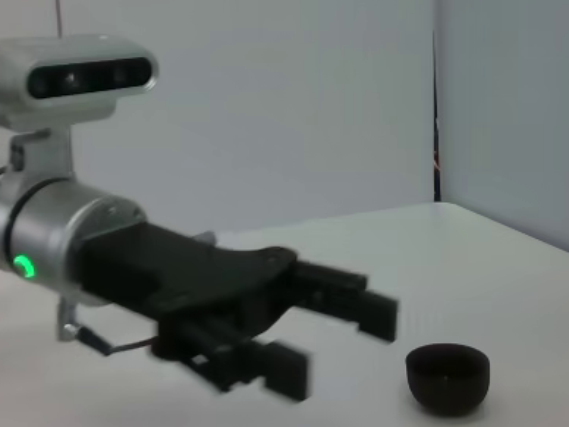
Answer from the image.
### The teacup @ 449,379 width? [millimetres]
Approximately 47 mm.

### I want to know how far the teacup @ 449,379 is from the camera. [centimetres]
I'd estimate 51 cm.

